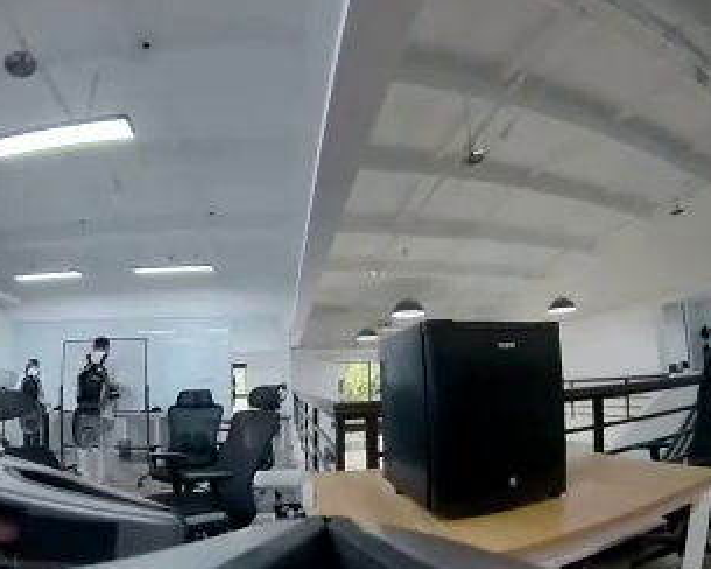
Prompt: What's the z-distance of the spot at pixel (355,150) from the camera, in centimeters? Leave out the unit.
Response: 172.5

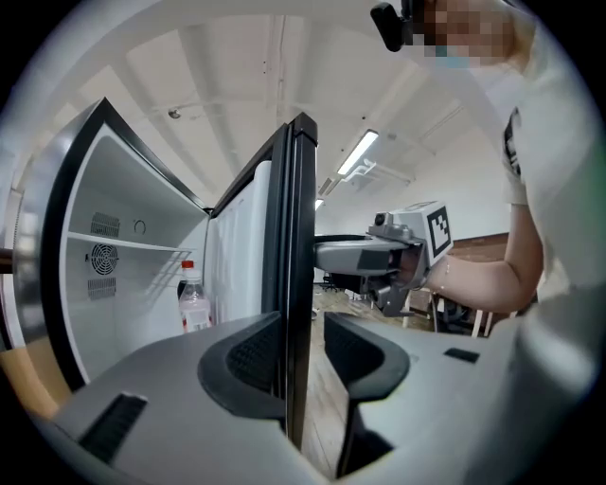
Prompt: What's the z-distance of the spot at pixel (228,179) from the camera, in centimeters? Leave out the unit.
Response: 466.3

